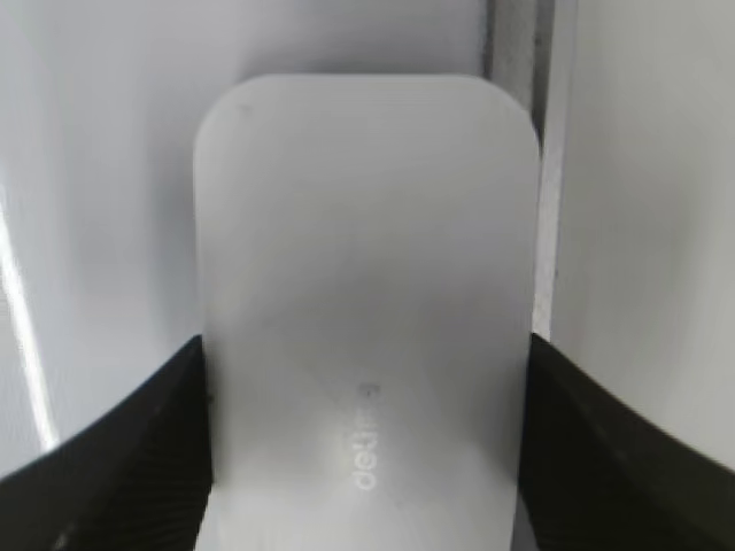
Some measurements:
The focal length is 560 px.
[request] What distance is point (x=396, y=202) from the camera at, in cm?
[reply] 10
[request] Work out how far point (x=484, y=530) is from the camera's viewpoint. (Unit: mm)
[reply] 118
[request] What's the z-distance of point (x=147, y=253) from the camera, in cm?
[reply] 13
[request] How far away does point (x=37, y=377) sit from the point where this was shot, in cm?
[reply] 14
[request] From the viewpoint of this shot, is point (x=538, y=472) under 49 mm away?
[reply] No.
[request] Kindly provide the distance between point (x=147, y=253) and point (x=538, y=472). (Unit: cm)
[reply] 10
